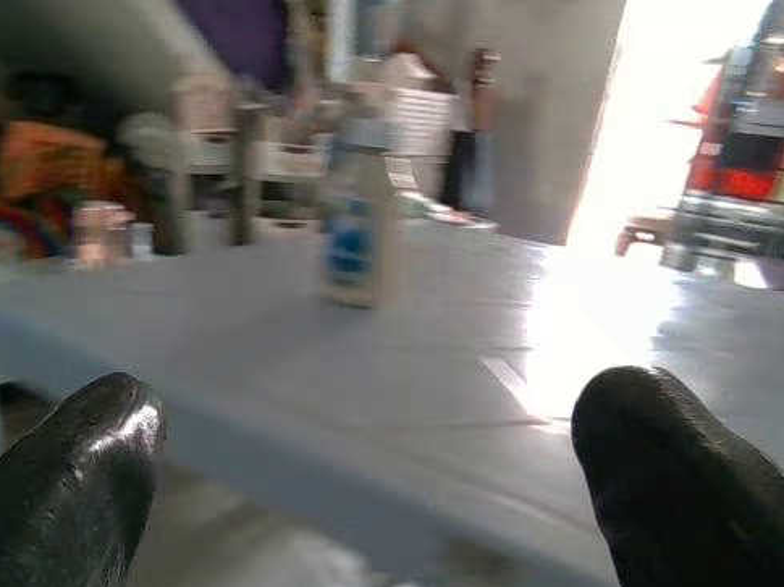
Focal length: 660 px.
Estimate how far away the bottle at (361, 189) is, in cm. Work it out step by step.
Physical size ≈ 13.8 cm
Edge pixels: (358, 306), (364, 117)
Size in pixels = √((364 − 358)² + (306 − 117)²) = 189 px
Depth = focal length × physical size ÷ size in pixels = 660 × 13.8 ÷ 189 = 48.2 cm
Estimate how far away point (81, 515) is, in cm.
7.3
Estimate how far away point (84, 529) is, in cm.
7.4
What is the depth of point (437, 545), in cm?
26.6
